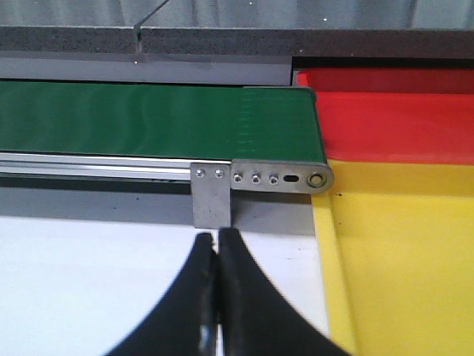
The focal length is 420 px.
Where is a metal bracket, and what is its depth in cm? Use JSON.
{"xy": [211, 188], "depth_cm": 34.9}
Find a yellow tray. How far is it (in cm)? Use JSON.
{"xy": [402, 228], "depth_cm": 36.1}
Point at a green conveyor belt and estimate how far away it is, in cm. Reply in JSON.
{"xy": [101, 119], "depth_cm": 40.7}
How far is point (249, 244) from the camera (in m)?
0.35
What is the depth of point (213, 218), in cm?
36.6
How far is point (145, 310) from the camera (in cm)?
30.2
